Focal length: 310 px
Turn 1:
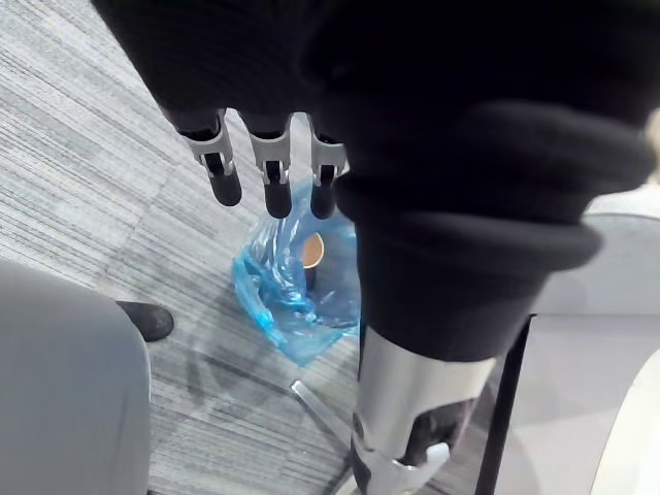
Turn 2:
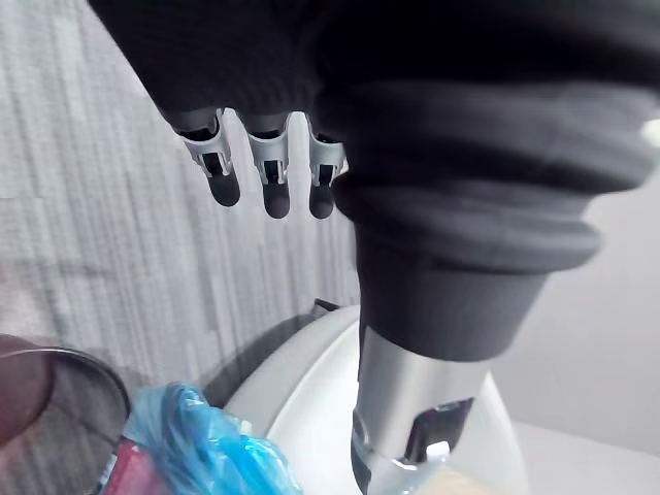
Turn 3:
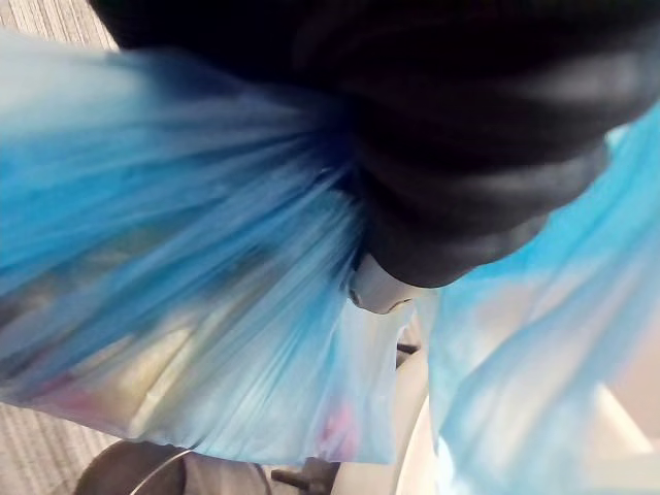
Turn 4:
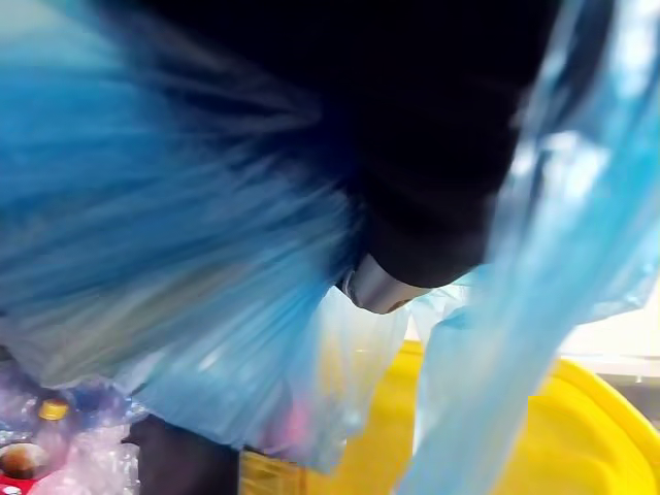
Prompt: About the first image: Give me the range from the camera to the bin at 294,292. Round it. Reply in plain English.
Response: It's 42 cm away.

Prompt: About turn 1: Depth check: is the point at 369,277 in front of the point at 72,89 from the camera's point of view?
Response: yes

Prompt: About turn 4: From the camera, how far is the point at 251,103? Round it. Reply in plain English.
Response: 7 cm from the camera.

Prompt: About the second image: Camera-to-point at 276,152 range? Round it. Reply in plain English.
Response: Depth: 13 cm.

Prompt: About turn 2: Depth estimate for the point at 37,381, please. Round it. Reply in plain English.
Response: The camera is 48 cm from the point at 37,381.

